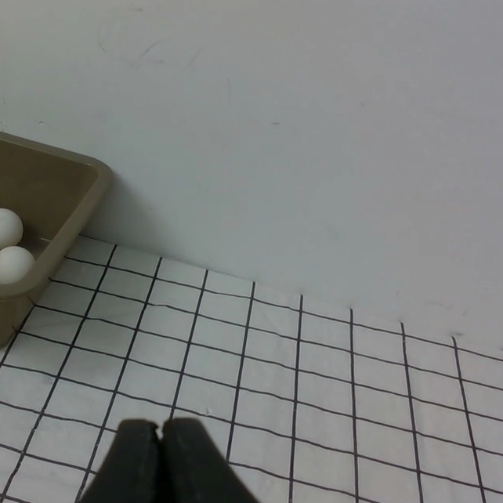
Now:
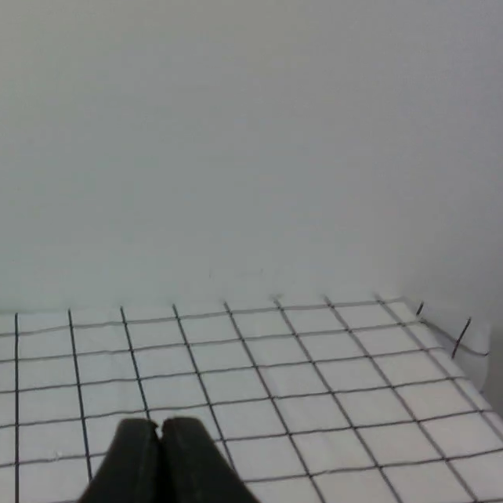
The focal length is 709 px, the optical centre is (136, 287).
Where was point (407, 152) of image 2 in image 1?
out of view
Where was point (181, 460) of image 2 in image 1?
on the gripper
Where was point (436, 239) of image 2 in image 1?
out of view
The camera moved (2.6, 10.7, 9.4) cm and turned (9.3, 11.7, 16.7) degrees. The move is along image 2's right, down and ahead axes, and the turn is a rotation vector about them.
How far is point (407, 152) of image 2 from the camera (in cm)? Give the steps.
Match in image 1: out of view, so can't triangulate
Depth ≈ 57.1 cm
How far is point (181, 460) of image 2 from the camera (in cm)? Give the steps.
Match in image 1: it moves with the camera, so can't triangulate
Depth ≈ 9.7 cm
